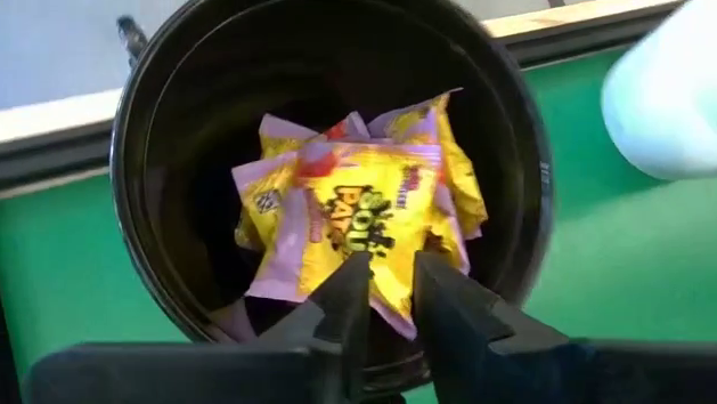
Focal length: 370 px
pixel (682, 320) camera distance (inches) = 11
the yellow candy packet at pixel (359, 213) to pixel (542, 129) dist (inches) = 3
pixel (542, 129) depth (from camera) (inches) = 5
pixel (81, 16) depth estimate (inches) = 9
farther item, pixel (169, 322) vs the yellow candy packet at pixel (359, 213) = pixel (169, 322)
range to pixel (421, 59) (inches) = 6
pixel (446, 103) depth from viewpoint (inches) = 6
